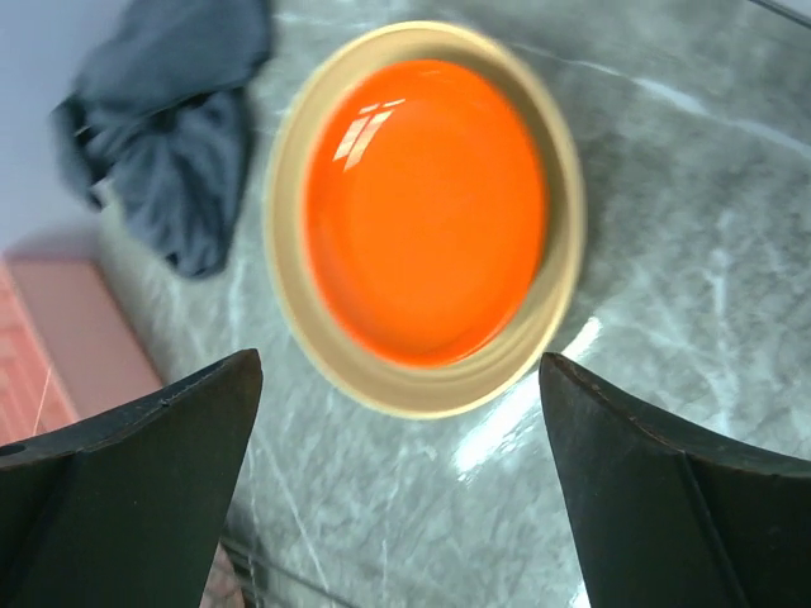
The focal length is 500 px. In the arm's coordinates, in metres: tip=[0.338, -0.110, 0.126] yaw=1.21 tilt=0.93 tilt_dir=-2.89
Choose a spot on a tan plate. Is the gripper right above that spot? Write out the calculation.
Tan plate: pixel (281, 241)
Going straight down, the gripper lands at: (537, 314)
Error right in the image ≈ -0.171 m
Error up in the image ≈ 0.028 m
Image right, in the arm's axes = (cos(yaw), sin(yaw)) = (cos(1.21), sin(1.21)) = (0.353, 0.936)
Image up, in the arm's axes = (-sin(yaw), cos(yaw)) = (-0.936, 0.353)
Move = error right × image right + error up × image up = -0.171 × (0.353, 0.936) + 0.028 × (-0.936, 0.353) = (-0.087, -0.150) m
Target = tip + move = (0.338, -0.110) + (-0.087, -0.150) = (0.251, -0.260) m
Length of the move = √((-0.087)² + (-0.150)²) = 0.173 m
Lined up (within 0.02 m)? 0.173 ≥ 0.02, so no
